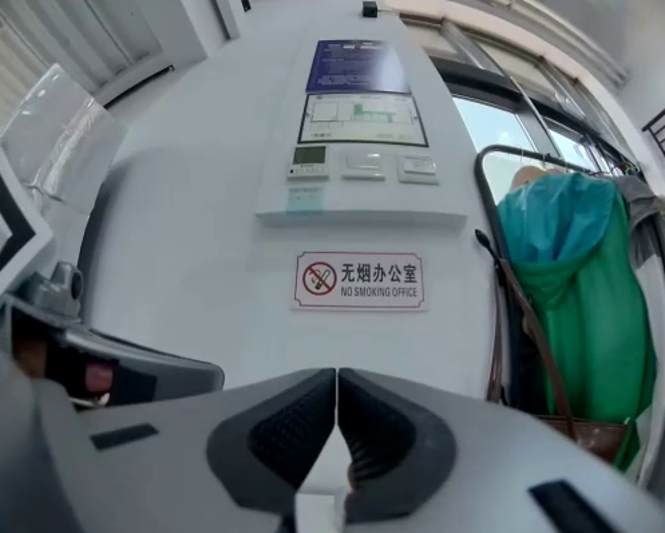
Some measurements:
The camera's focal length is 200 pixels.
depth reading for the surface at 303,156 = 15.4 in
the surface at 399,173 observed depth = 14.7 in
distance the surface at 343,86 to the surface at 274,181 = 14.9 in
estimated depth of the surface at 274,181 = 15.4 in
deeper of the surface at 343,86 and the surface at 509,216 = The surface at 343,86
